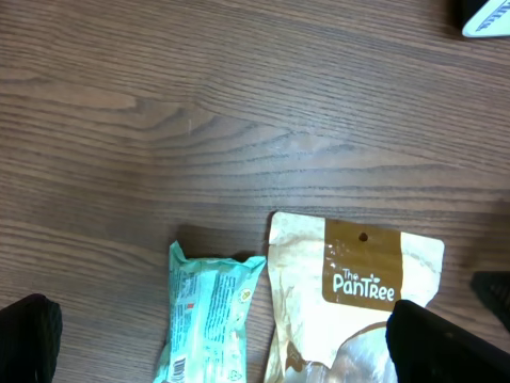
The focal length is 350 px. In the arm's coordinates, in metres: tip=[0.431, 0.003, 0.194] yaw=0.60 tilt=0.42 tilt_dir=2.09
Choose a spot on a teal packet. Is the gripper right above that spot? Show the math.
Teal packet: pixel (211, 283)
Where the gripper would land: (211, 223)
Offset right in the image ~ 0.000 m
Offset up in the image ~ -0.042 m
Image right, in the arm's axes = (cos(yaw), sin(yaw)) = (cos(0.60), sin(0.60)) = (0.825, 0.565)
Image up, in the arm's axes = (-sin(yaw), cos(yaw)) = (-0.565, 0.825)
Move = offset right * image right + offset up * image up = 0.000 * (0.825, 0.565) + (-0.042) * (-0.565, 0.825) = (0.024, -0.035) m
Target = tip + move = (0.431, 0.003) + (0.024, -0.035) = (0.455, -0.032) m
Distance to move = sqrt(0.024**2 + (-0.035)**2) = 0.042 m
Lined up (within 0.02 m)? 0.042 >= 0.02, so no
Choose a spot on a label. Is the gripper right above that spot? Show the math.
Label: pixel (363, 250)
Where the gripper would land: (211, 223)
Offset right in the image ~ 0.123 m
Offset up in the image ~ -0.019 m
Image right, in the arm's axes = (cos(yaw), sin(yaw)) = (cos(0.60), sin(0.60)) = (0.825, 0.565)
Image up, in the arm's axes = (-sin(yaw), cos(yaw)) = (-0.565, 0.825)
Move = offset right * image right + offset up * image up = 0.123 * (0.825, 0.565) + (-0.019) * (-0.565, 0.825) = (0.112, 0.054) m
Target = tip + move = (0.431, 0.003) + (0.112, 0.054) = (0.543, 0.057) m
Distance to move = sqrt(0.112**2 + 0.054**2) = 0.124 m
Lined up (within 0.02 m)? 0.124 >= 0.02, so no
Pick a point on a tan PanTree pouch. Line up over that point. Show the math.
Tan PanTree pouch: pixel (346, 267)
Where the gripper would land: (211, 223)
Offset right in the image ~ 0.106 m
Offset up in the image ~ -0.030 m
Image right, in the arm's axes = (cos(yaw), sin(yaw)) = (cos(0.60), sin(0.60)) = (0.825, 0.565)
Image up, in the arm's axes = (-sin(yaw), cos(yaw)) = (-0.565, 0.825)
Move = offset right * image right + offset up * image up = 0.106 * (0.825, 0.565) + (-0.030) * (-0.565, 0.825) = (0.104, 0.035) m
Target = tip + move = (0.431, 0.003) + (0.104, 0.035) = (0.535, 0.038) m
Distance to move = sqrt(0.104**2 + 0.035**2) = 0.110 m
Lined up already (within 0.02 m)? 0.110 >= 0.02, so no
